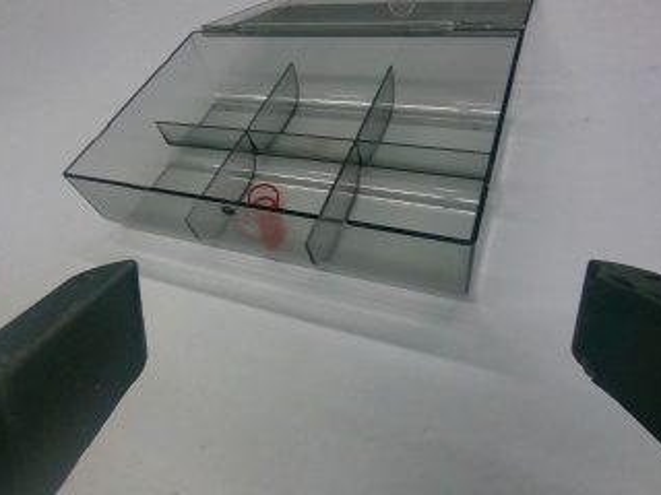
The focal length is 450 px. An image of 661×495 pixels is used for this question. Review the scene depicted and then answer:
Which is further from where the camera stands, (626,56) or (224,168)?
(626,56)

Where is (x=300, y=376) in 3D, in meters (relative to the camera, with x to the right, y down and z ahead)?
(-0.011, 0.049, 0.170)

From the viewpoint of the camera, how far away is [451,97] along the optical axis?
0.807 feet

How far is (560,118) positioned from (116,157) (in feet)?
0.736

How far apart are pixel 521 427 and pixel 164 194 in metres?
0.155

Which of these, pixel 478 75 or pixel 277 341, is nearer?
pixel 277 341

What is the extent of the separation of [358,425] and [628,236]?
0.425 ft

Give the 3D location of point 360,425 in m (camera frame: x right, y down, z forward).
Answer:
(0.010, 0.062, 0.156)

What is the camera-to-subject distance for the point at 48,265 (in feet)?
0.757

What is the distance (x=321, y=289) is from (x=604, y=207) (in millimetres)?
124

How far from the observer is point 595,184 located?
0.198m

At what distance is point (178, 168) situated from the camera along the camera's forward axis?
0.841 ft

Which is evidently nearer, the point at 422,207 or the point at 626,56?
the point at 422,207

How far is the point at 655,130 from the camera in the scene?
0.210m

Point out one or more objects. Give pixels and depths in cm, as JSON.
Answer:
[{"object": "box", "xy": [312, 155], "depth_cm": 23.7}]

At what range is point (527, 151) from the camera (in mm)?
217

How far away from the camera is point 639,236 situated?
180mm

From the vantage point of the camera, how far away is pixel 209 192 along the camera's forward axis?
0.667 ft
